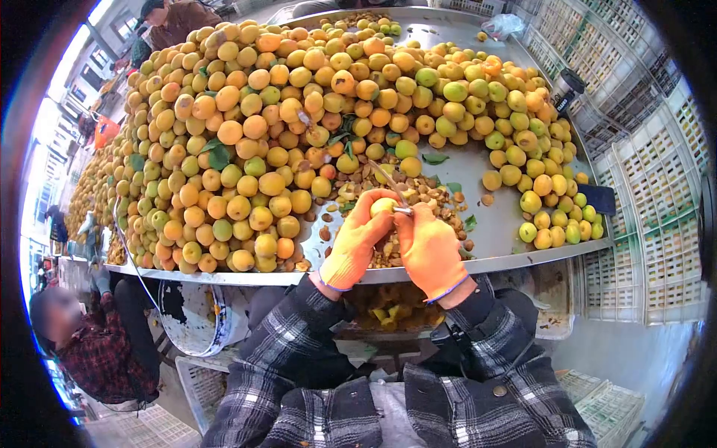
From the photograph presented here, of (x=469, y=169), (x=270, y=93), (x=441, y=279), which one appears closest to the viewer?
(x=441, y=279)

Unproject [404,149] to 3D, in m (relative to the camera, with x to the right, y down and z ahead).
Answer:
(0.079, -0.174, 0.472)

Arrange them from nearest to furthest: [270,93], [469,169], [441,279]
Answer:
[441,279] < [270,93] < [469,169]

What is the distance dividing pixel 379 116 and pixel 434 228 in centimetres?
29.8

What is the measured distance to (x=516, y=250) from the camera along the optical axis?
0.436 metres

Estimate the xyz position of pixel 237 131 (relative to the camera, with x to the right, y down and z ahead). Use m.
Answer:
(-0.244, -0.182, 0.347)

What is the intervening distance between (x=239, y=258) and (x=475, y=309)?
417 mm

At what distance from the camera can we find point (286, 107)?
37.6 centimetres

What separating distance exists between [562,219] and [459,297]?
0.389 metres

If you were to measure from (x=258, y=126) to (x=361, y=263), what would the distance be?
1.005ft

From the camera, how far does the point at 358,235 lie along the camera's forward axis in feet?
0.932

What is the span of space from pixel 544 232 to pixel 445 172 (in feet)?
0.885

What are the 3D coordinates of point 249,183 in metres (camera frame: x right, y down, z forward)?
(-0.228, -0.087, 0.390)

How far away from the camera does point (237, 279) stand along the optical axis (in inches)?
16.04

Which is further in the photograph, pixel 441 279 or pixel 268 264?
pixel 268 264

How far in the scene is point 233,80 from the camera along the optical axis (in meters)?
0.330

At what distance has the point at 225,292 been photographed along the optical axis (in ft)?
1.739

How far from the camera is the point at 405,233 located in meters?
0.290

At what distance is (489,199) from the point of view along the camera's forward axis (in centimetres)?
44.9

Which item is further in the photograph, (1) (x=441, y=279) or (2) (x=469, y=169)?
(2) (x=469, y=169)

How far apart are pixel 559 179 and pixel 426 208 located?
0.396m

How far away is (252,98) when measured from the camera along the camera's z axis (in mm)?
336
